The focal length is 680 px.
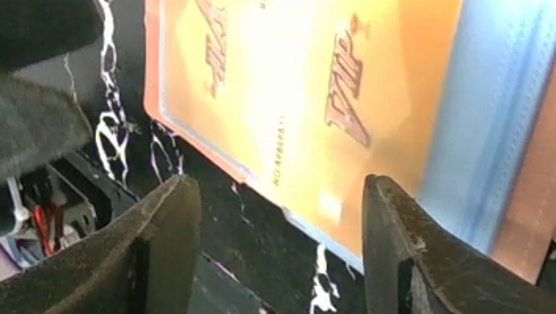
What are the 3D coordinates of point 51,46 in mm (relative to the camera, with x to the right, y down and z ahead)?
(-67, -33, 204)

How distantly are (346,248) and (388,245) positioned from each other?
9.5cm

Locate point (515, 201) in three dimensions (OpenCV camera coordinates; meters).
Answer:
(0.054, 0.010, 0.152)

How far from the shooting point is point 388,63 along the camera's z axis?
0.531ft

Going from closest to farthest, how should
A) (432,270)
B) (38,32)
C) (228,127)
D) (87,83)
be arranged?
1. (432,270)
2. (38,32)
3. (228,127)
4. (87,83)

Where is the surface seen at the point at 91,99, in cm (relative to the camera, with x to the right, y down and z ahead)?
(-8.5, -2.7, 31.7)

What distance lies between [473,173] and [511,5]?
4.0 centimetres

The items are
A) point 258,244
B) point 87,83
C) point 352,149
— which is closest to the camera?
point 352,149

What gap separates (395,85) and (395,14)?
0.057 feet

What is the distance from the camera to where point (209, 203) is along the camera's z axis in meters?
0.268

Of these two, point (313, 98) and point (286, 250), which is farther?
point (286, 250)

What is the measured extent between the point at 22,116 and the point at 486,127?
9.9 cm

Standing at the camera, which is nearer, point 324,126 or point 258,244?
point 324,126

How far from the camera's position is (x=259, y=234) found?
25.0cm

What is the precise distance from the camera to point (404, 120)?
0.164m

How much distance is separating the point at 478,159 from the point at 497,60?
2.4 centimetres

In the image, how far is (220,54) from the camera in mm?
214

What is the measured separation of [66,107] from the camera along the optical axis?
0.481 ft

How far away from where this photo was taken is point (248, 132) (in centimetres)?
21.5

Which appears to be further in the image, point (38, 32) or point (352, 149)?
point (38, 32)

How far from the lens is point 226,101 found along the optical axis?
21.9 cm

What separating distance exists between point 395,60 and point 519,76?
31 mm

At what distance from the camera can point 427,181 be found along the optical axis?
16.4 centimetres
